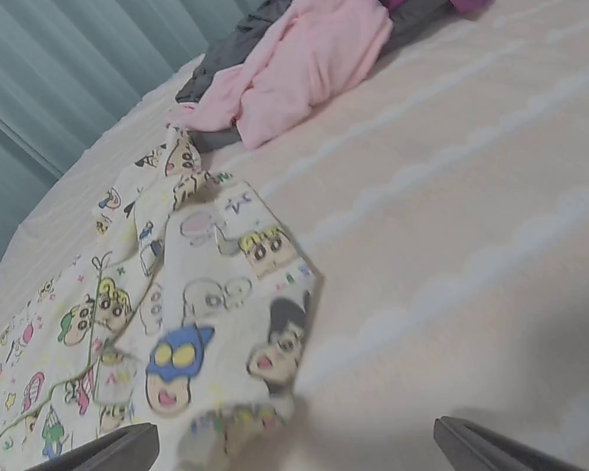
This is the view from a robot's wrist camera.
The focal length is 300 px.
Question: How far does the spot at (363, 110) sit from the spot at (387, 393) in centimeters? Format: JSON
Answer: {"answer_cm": 22.8}

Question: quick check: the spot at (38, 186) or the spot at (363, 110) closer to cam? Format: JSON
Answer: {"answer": "spot at (363, 110)"}

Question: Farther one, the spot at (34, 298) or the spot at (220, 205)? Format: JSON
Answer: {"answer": "spot at (34, 298)"}

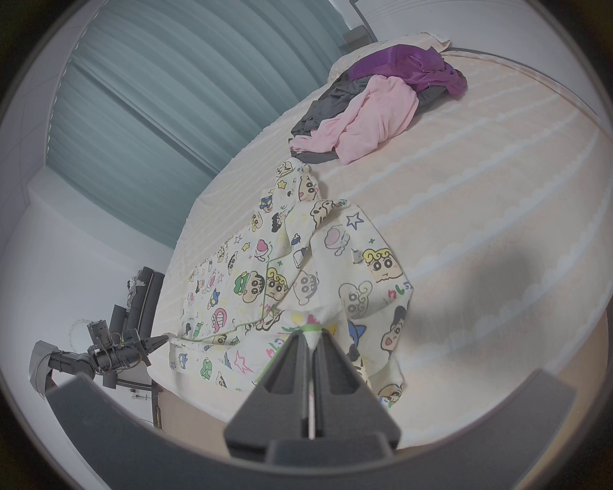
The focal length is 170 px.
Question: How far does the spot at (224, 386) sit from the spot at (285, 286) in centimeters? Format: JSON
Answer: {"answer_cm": 19.5}

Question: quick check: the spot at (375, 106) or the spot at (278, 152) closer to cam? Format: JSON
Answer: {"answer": "spot at (375, 106)"}

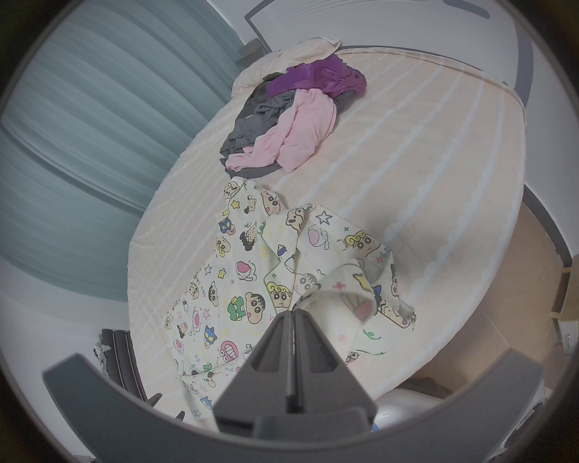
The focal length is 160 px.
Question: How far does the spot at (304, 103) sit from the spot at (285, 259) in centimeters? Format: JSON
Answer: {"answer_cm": 32.2}

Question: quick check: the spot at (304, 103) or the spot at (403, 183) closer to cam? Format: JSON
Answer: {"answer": "spot at (403, 183)"}

